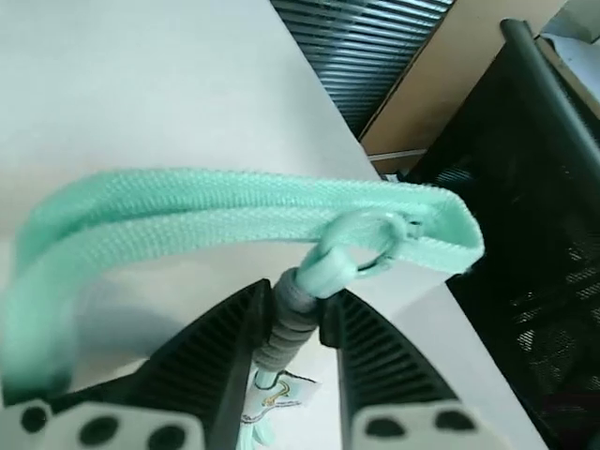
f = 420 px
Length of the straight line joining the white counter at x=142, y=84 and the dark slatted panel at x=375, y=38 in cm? 80.8 cm
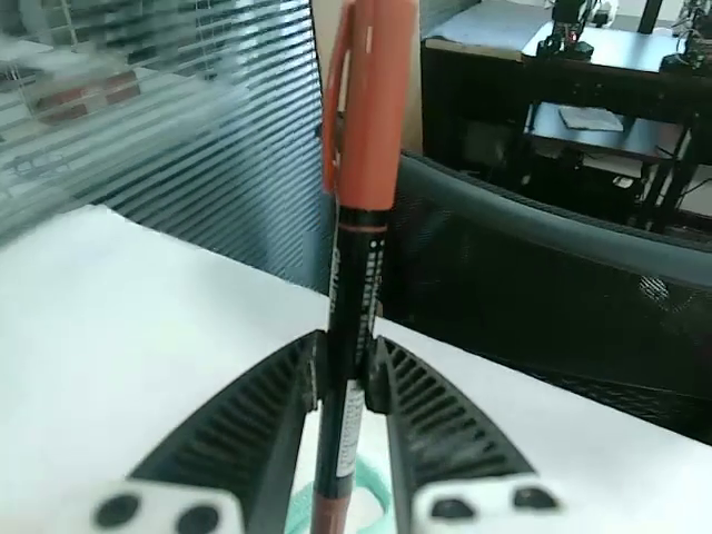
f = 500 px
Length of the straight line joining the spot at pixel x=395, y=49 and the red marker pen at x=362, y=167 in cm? 2.4 cm
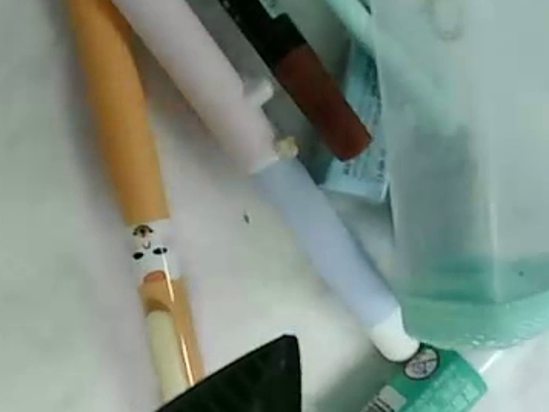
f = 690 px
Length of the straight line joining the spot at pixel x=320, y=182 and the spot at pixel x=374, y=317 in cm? 3.5 cm
